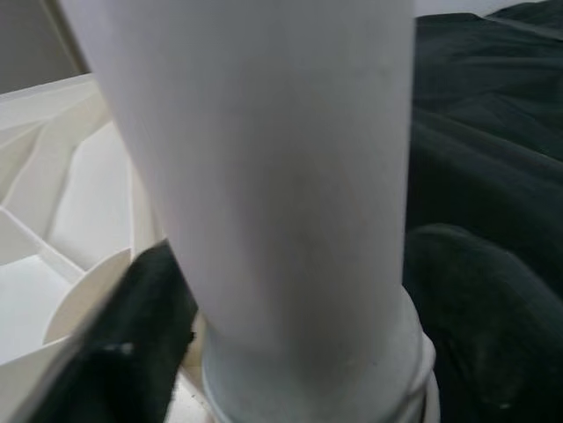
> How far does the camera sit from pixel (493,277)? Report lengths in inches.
Pixel (493,277) has a depth from the camera of 2.6 inches.
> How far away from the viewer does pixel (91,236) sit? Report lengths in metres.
Pixel (91,236) has a depth from the camera of 0.198 metres.
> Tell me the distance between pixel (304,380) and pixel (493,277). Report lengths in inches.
Pixel (304,380) and pixel (493,277) are 1.6 inches apart.
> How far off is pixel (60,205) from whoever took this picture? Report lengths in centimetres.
From the lens, pixel (60,205) is about 22.9 centimetres away.
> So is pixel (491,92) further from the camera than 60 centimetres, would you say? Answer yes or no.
no
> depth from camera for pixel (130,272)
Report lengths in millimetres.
From the lens, pixel (130,272) is about 69 millimetres away.
